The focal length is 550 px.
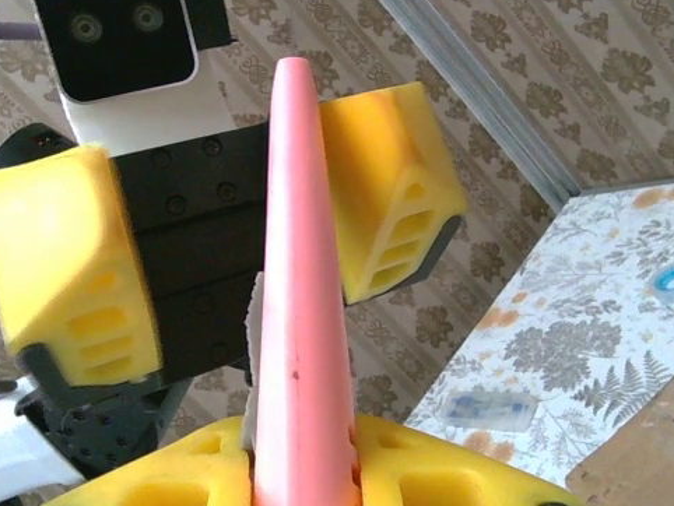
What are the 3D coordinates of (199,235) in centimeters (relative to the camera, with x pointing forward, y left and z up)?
(15.7, 4.0, 0.5)

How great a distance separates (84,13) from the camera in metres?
0.148

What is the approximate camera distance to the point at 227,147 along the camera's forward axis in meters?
0.162

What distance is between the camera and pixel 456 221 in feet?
0.421

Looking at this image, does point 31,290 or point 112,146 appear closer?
point 31,290

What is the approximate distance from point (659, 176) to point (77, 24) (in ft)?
2.779

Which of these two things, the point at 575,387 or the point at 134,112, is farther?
the point at 575,387

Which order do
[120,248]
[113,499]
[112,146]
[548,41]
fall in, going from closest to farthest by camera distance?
[113,499], [120,248], [112,146], [548,41]

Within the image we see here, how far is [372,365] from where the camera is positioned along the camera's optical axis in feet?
2.766

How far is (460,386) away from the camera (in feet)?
2.448

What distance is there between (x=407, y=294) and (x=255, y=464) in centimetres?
79.9

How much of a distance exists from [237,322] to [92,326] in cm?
6.1

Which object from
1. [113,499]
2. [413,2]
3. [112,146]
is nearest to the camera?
[113,499]

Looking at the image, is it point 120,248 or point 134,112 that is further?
point 134,112

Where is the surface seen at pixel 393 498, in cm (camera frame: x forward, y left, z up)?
(6.7, -0.7, -3.0)

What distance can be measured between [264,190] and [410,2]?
2.528 feet

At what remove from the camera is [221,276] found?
158mm

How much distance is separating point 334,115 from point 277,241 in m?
0.040

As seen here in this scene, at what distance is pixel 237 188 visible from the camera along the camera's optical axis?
0.531 feet

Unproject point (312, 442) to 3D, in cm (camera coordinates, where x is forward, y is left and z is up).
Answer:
(6.9, 0.3, -2.4)

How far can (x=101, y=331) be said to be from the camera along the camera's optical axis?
0.332ft

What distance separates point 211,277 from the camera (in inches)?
6.18

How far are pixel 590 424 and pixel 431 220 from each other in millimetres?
522
